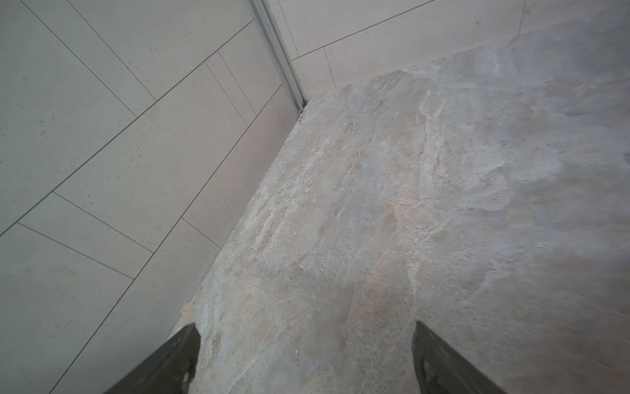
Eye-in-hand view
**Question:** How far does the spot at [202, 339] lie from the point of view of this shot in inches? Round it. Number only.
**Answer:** 9

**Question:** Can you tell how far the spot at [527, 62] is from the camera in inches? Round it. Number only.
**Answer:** 10

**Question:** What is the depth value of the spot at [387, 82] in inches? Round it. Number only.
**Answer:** 15

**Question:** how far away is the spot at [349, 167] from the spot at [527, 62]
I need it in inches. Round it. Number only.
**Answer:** 9

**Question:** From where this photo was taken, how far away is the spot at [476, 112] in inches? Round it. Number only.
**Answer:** 10

